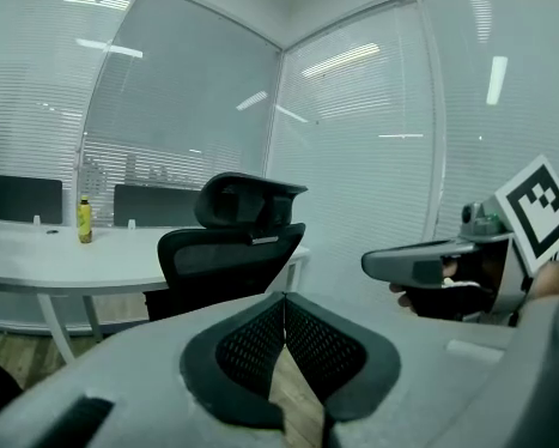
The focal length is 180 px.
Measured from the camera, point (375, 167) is 0.793 m away.
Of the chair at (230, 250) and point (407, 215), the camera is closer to the chair at (230, 250).
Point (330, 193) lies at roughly 0.988 m from the camera.
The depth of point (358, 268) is 0.878 m.
